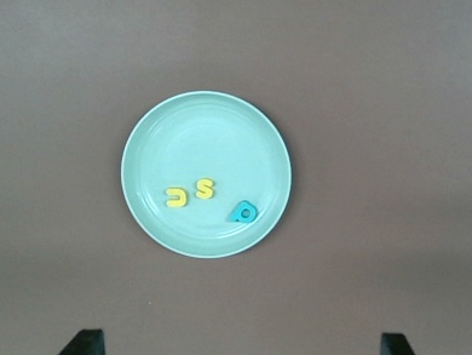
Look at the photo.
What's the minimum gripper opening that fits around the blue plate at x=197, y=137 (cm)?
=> 20.0
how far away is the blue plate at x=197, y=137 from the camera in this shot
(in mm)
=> 560
